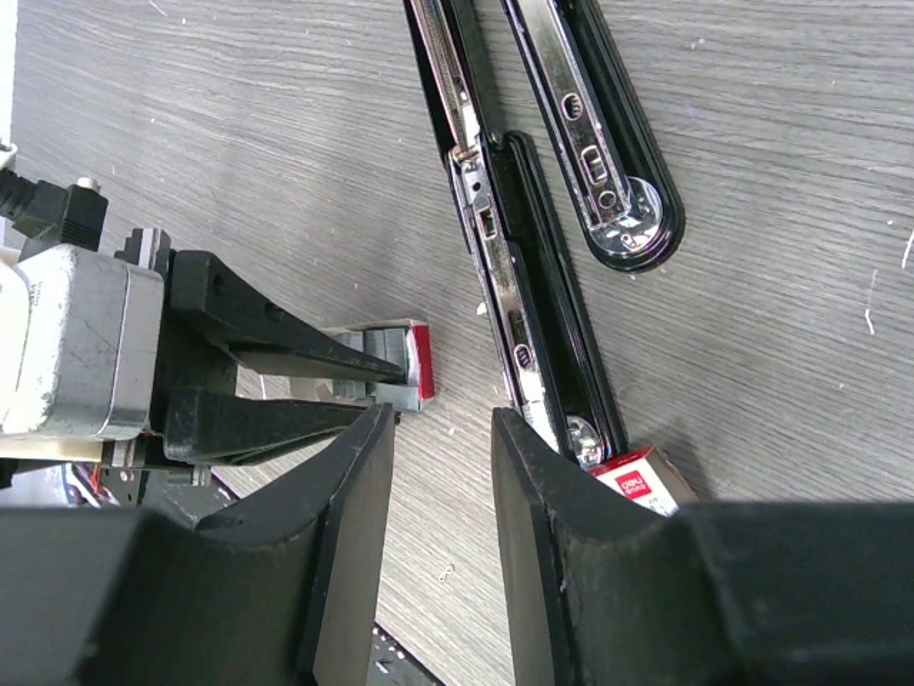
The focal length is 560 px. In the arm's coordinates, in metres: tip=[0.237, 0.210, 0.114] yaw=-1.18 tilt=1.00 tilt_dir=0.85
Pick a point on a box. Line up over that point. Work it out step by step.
Box: pixel (643, 475)
Where the gripper would land: (557, 392)
Gap right in the image ≈ 0.031 m
Gap up in the image ≈ -0.028 m
Image right, in the arm's axes = (cos(yaw), sin(yaw)) = (cos(-1.18), sin(-1.18)) = (0.381, -0.925)
Image up, in the arm's axes = (-sin(yaw), cos(yaw)) = (0.925, 0.381)
Move = gap right × image right + gap up × image up = 0.031 × (0.381, -0.925) + (-0.028) × (0.925, 0.381) = (-0.014, -0.039) m
New position = tip + move = (0.237, 0.210) + (-0.014, -0.039) = (0.223, 0.171) m
Distance to move = √((-0.014)² + (-0.039)²) = 0.041 m
Lined up before moving (within 0.02 m)? 0.041 ≥ 0.02, so no
